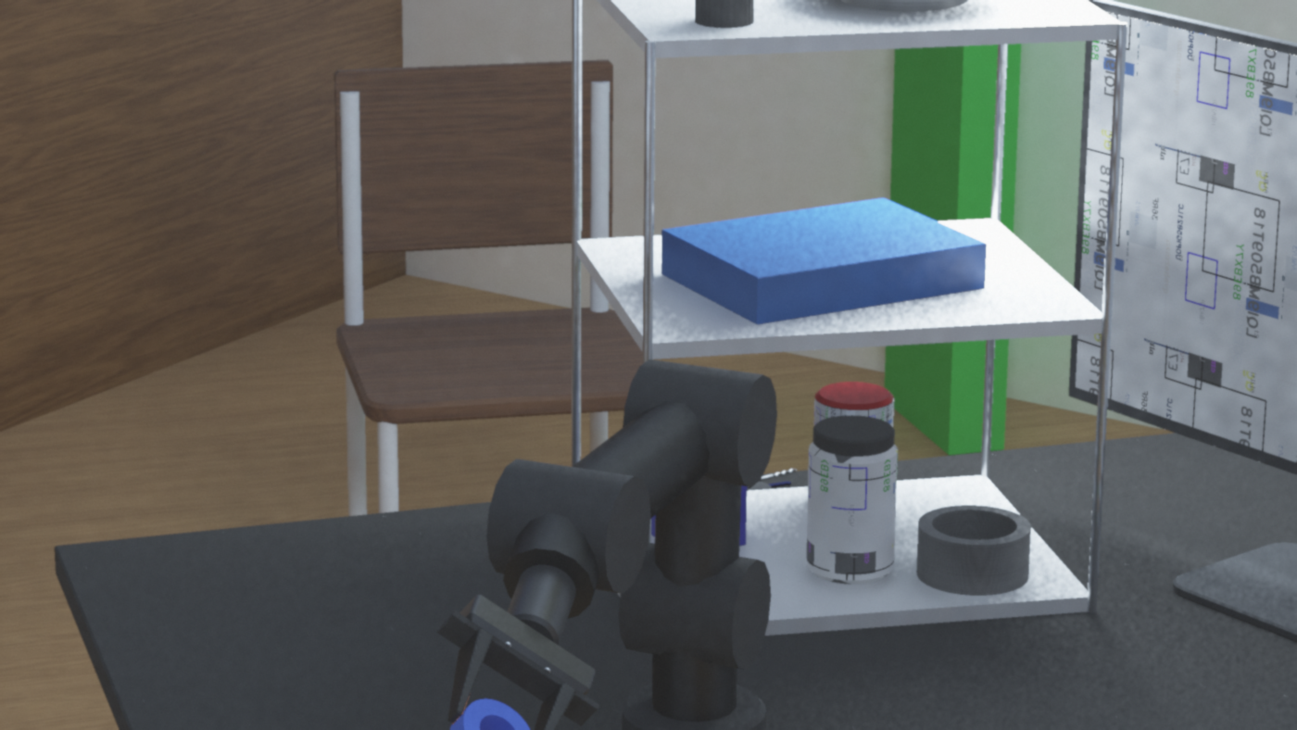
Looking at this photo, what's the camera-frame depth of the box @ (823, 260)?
2.96m
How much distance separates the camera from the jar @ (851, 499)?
3.03m
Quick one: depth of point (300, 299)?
6.80m
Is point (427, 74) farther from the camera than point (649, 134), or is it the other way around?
point (427, 74)
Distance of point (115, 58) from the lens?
6.21m
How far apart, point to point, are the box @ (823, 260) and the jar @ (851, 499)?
0.22m
